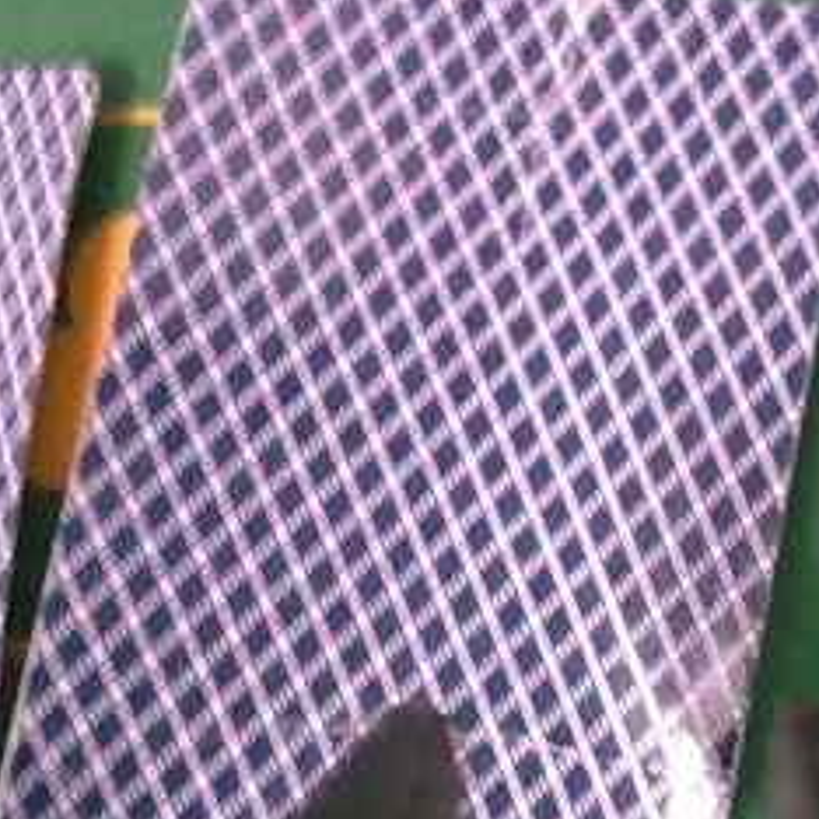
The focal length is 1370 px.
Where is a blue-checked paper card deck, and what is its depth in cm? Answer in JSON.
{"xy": [446, 425], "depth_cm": 12.1}
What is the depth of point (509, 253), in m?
0.122
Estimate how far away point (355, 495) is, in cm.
12.3
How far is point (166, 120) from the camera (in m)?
0.132
